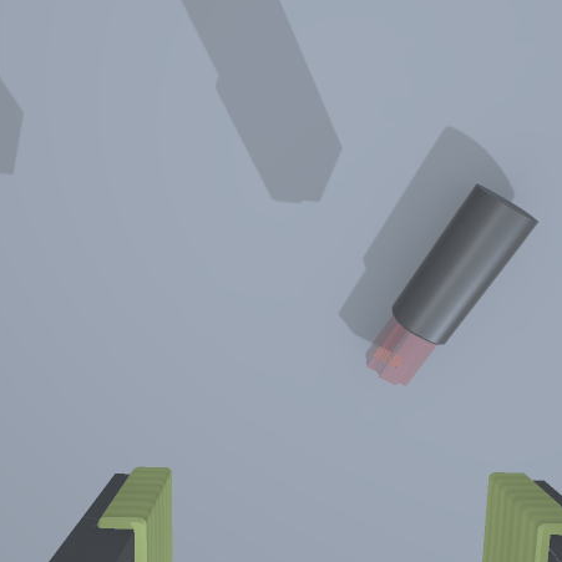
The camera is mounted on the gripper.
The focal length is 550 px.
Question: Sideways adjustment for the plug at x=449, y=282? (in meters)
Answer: About 0.029 meters to the right, I think.

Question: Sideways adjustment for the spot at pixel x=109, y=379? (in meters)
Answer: About 0.058 meters to the left, I think.

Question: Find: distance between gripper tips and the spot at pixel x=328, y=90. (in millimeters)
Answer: 90 millimeters.

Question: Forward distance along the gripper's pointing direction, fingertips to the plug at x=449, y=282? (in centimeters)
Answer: About 2.9 centimeters along the axis.

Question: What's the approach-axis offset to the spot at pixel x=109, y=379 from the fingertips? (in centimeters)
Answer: Still 6.2 centimeters.

